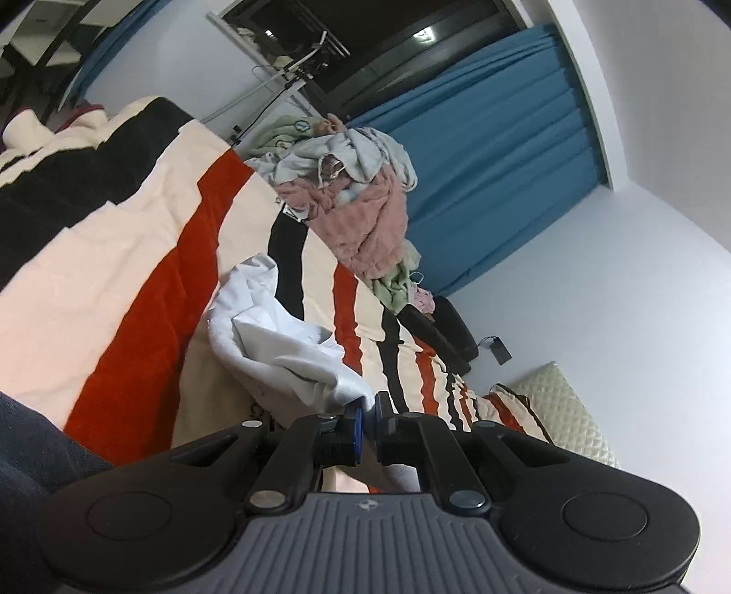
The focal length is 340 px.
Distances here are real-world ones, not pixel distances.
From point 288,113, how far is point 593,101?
1948 mm

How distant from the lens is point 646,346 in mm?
1405

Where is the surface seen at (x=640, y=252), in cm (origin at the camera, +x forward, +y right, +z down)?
(167.3, 178.7, -43.4)

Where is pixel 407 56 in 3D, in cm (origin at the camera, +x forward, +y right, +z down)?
(151.6, 22.6, -149.9)

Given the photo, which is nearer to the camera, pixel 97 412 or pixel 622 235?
pixel 97 412

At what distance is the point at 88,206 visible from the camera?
23.9 centimetres

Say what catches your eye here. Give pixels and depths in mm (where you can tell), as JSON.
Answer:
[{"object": "fuzzy striped blanket", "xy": [114, 274], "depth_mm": 257}, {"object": "crumpled white garment", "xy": [279, 347]}]

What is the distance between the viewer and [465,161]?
1.839 meters

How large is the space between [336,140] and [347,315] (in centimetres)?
90.9

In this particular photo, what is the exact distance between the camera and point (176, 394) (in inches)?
10.56

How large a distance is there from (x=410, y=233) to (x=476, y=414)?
1.201 metres

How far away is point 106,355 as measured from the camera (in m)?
0.220

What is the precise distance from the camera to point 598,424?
4.579 feet

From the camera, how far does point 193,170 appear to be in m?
0.490

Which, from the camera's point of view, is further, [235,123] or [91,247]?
[235,123]

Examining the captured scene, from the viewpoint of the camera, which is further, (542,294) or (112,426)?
(542,294)

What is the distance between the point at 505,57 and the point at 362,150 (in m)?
1.139

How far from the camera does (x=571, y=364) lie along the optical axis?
166.1 cm
